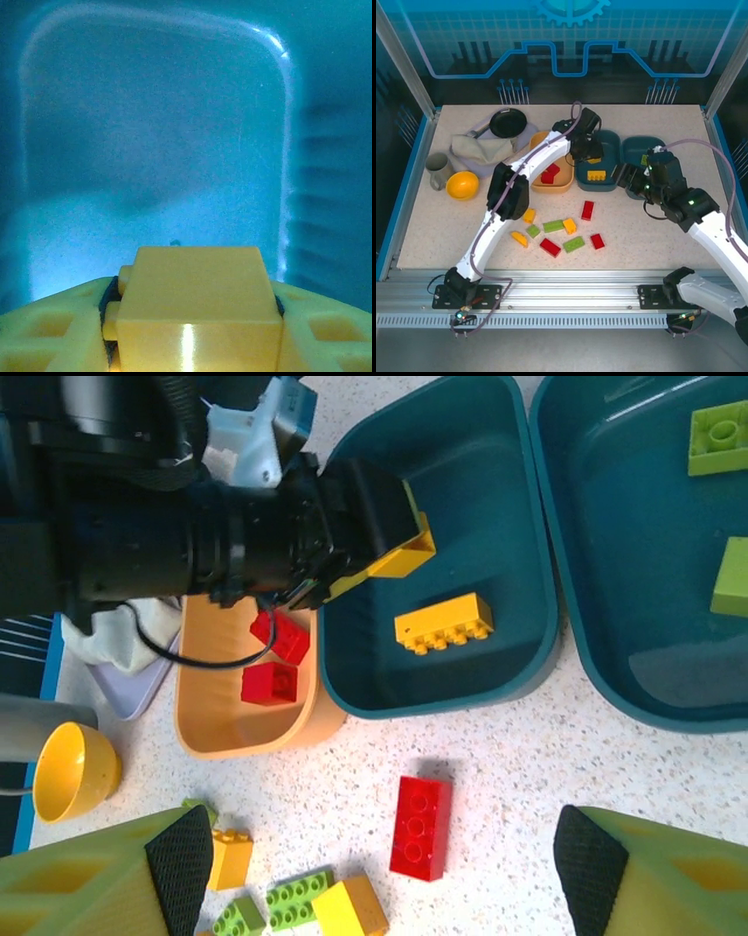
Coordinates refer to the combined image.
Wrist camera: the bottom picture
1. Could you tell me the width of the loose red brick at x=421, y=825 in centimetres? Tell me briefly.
3.7 cm or so.
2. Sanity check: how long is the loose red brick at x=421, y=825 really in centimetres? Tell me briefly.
6.4 cm or so.
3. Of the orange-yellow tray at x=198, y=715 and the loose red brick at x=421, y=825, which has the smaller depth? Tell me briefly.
The loose red brick sits closer.
